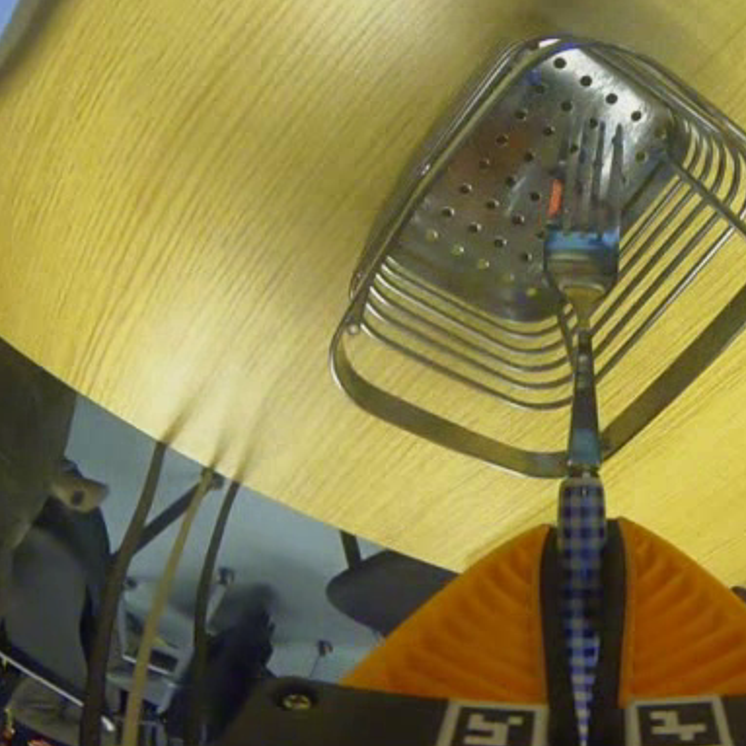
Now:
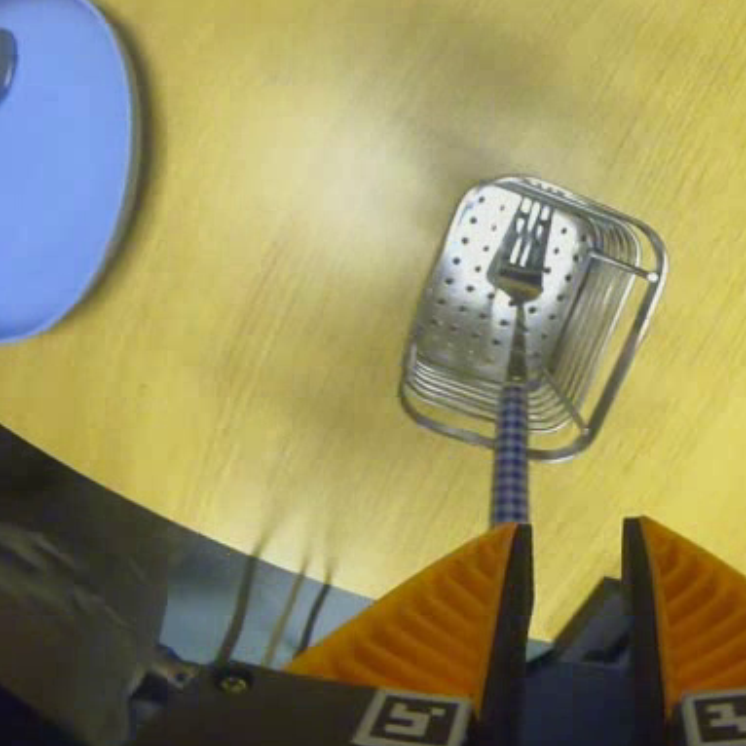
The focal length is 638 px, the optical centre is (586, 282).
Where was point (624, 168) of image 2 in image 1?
[740, 51]
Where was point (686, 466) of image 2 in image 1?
[684, 429]
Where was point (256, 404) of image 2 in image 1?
[166, 264]
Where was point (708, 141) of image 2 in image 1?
out of view
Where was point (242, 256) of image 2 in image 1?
[181, 70]
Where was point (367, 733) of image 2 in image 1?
on the gripper
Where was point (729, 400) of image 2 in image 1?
out of view
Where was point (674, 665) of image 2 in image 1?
on the gripper
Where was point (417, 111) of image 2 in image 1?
out of view
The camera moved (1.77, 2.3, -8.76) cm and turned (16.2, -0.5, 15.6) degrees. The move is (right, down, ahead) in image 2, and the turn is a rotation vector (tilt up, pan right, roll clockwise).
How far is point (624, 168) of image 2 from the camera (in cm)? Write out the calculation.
Same point in image 1: (740, 51)
Lens distortion: too large to triangulate
Depth by eye ~ 31.4 cm
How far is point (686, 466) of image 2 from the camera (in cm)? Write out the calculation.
Same point in image 1: (684, 429)
Lens distortion: too large to triangulate
Depth by eye ~ 34.8 cm
